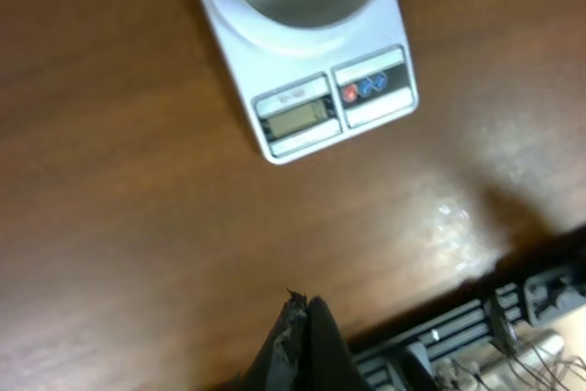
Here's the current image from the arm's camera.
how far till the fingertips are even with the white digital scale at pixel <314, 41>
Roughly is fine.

244 mm

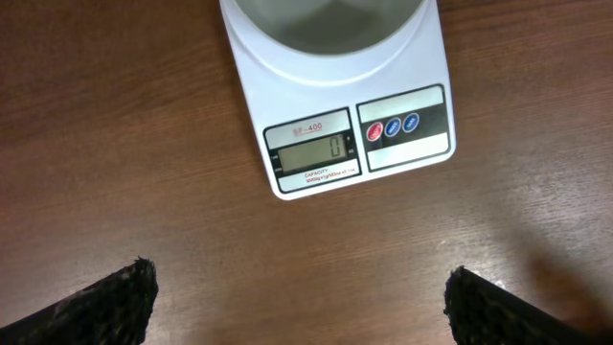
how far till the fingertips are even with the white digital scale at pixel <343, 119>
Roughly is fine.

162 mm

